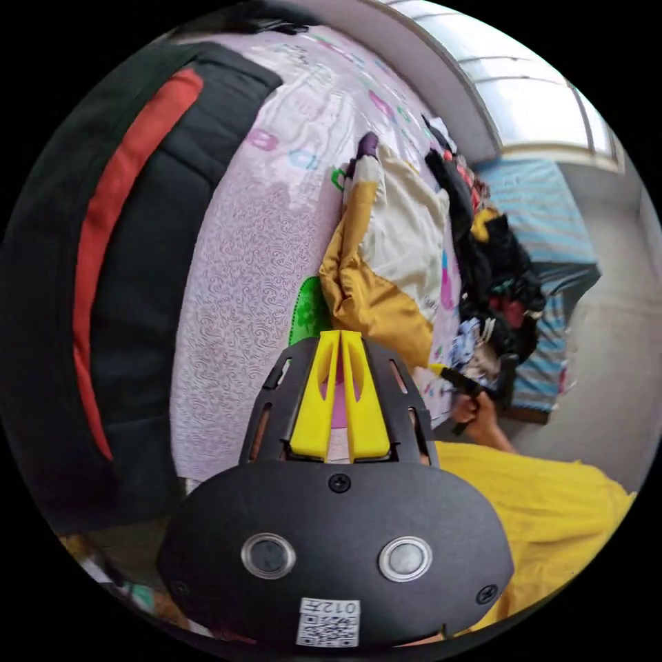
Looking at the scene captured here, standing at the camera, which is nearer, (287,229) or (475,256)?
(287,229)

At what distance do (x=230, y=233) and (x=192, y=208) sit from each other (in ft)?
0.227

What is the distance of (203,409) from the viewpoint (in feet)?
0.703

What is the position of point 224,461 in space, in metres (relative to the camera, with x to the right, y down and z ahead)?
(-0.160, 0.181, 0.223)

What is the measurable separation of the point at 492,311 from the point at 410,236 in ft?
3.536

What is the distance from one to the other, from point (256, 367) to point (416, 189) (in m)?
0.559

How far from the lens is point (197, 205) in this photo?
16.7 cm

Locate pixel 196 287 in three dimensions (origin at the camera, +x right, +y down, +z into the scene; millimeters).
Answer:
(-178, -66, 210)

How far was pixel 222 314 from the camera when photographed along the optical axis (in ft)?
0.750

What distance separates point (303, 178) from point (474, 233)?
4.191 ft

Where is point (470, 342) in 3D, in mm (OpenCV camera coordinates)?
(791, 26, 956)

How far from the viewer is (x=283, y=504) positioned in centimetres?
4.1

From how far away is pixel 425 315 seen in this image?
479 millimetres

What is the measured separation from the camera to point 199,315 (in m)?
0.215

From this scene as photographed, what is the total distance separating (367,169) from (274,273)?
280mm

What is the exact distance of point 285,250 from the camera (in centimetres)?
27.0

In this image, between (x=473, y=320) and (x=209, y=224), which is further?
(x=473, y=320)

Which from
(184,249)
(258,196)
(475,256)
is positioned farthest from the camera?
(475,256)

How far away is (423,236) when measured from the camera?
16.58 inches

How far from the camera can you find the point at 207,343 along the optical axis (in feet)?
0.721

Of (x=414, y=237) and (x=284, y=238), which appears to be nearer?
(x=284, y=238)

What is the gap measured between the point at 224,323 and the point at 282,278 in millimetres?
104

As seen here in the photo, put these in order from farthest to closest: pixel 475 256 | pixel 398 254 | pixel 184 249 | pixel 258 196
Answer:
pixel 475 256
pixel 398 254
pixel 258 196
pixel 184 249
